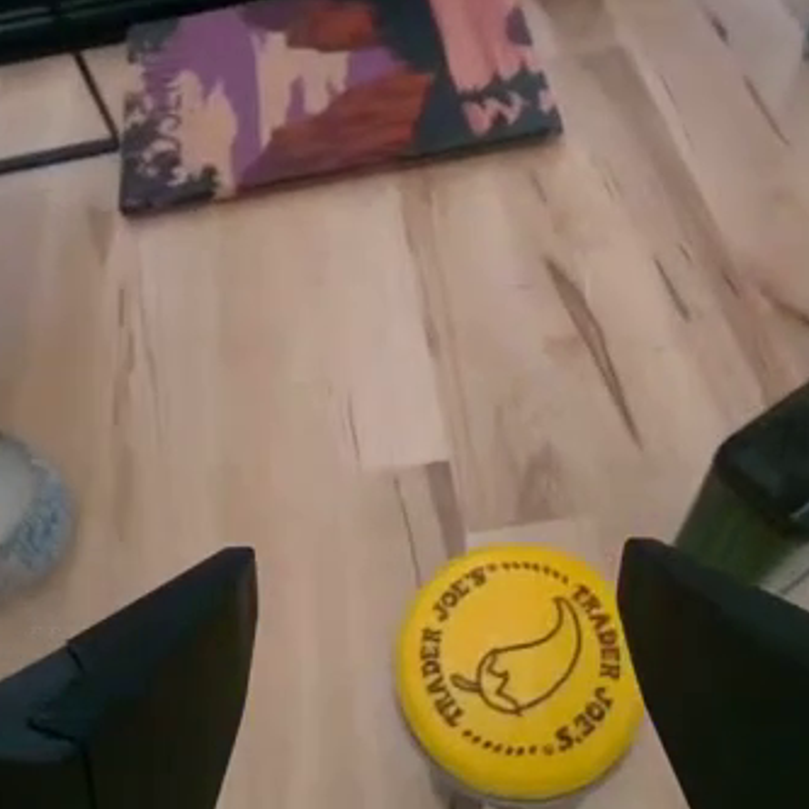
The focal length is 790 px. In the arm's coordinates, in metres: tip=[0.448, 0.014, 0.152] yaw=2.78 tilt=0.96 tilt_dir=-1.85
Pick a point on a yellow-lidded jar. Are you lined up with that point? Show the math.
Yellow-lidded jar: at (521, 698)
Spot straight below the gripper: (462, 681)
Offset right in the image: about 0.011 m
Offset up in the image: about -0.002 m
Image right, in the arm's axes = (cos(yaw), sin(yaw)) = (cos(2.78), sin(2.78)) = (-0.935, 0.354)
Image up, in the arm's axes = (-sin(yaw), cos(yaw)) = (-0.354, -0.935)
Move = offset right * image right + offset up * image up = 0.011 * (-0.935, 0.354) + (-0.002) * (-0.354, -0.935) = (-0.010, 0.006) m
Target = tip + move = (0.448, 0.014) + (-0.010, 0.006) = (0.438, 0.020) m
Length of the move = sqrt((-0.010)^2 + 0.006^2) = 0.012 m
Lined up (within 0.02 m)? 0.012 < 0.02, so yes
